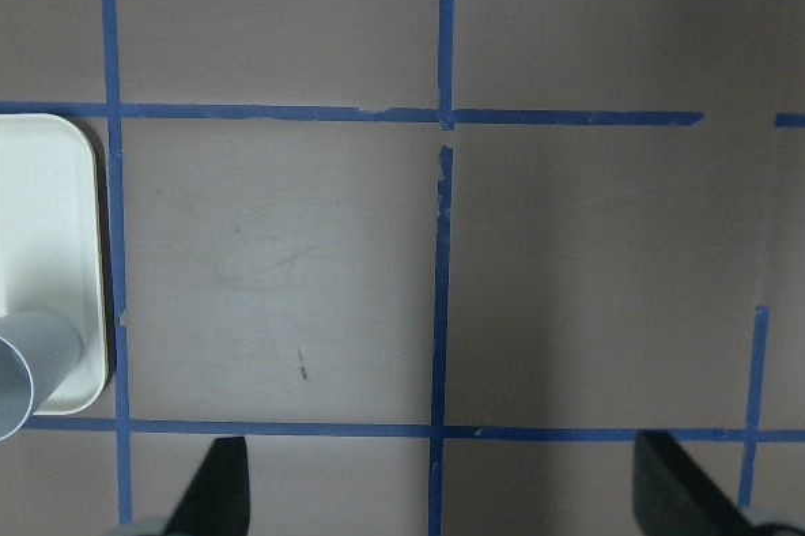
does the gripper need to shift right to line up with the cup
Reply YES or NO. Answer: NO.
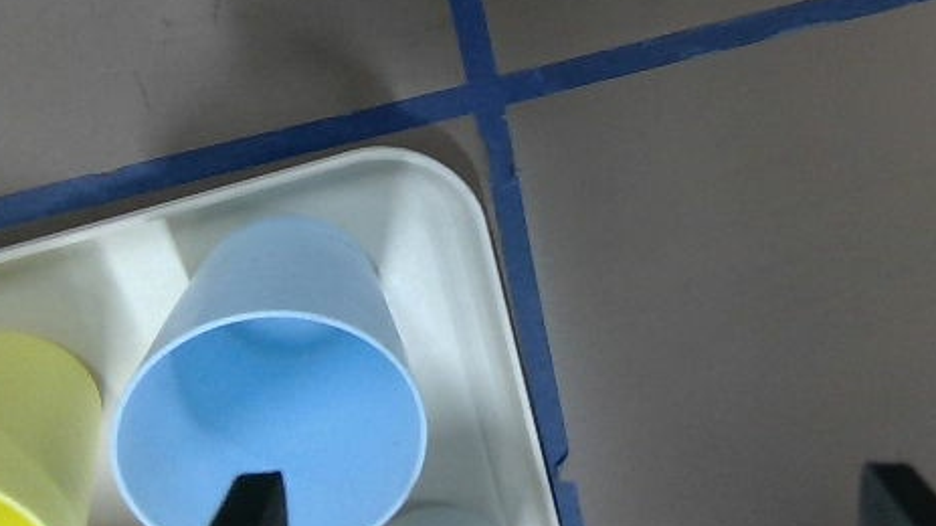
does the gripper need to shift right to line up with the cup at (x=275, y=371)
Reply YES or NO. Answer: NO.
